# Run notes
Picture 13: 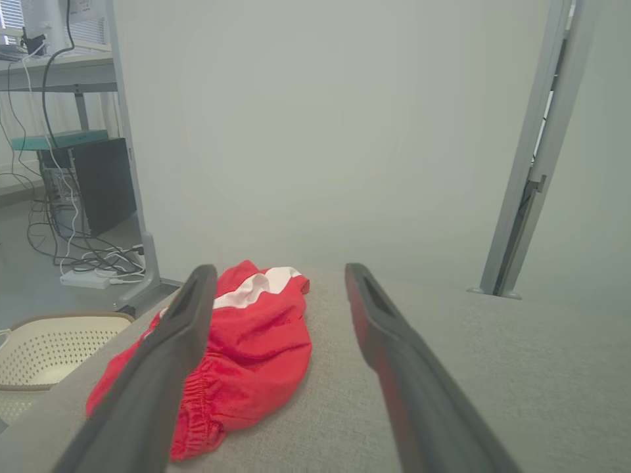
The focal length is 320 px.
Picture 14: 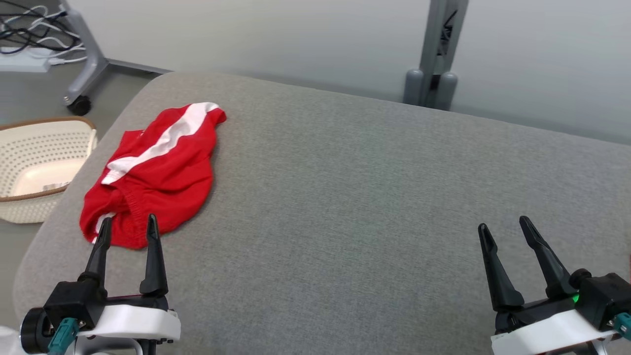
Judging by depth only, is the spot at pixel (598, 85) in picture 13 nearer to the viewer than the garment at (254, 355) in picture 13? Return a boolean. false
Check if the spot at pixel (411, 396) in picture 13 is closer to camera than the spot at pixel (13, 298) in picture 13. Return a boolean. true
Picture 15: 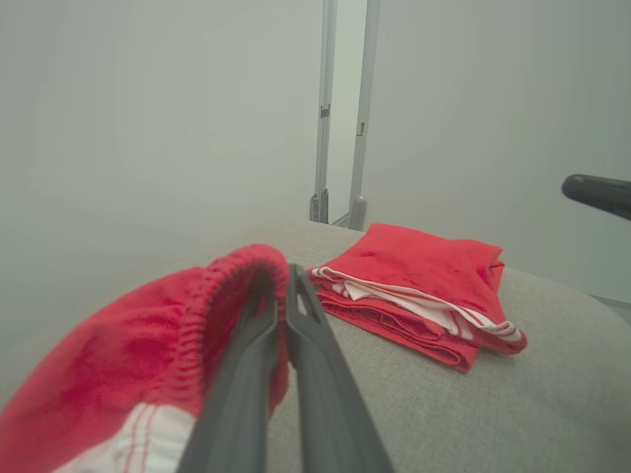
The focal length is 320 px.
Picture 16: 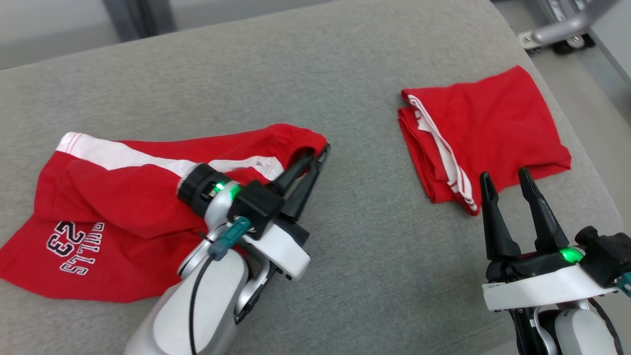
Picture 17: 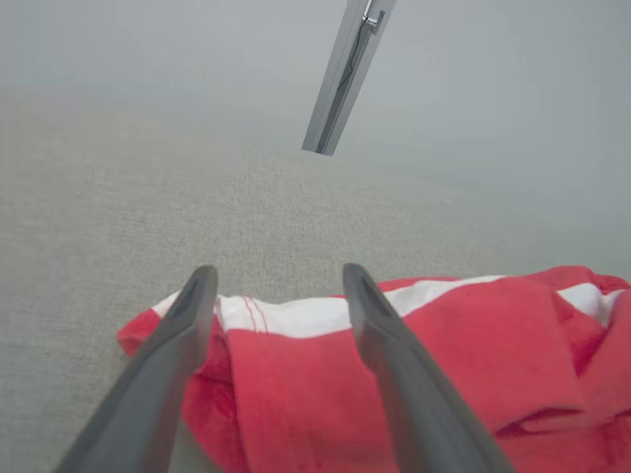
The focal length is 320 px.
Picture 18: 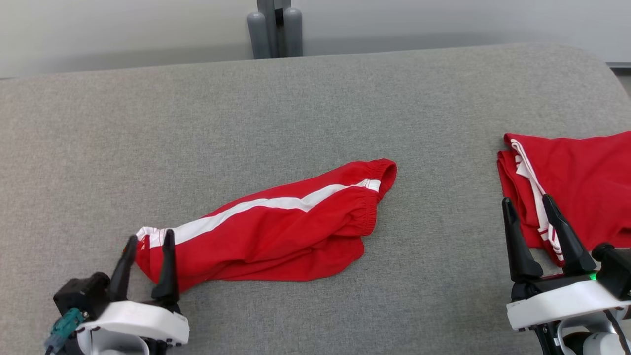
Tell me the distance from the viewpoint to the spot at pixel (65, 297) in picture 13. approx. 109.4 centimetres
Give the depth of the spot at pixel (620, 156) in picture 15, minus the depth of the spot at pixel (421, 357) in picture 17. 60.8 centimetres
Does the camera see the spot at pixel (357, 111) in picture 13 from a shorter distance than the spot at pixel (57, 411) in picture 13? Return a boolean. false
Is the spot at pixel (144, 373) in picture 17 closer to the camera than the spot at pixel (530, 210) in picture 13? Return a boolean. true
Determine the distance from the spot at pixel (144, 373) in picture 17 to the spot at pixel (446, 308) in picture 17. approx. 12.4 centimetres
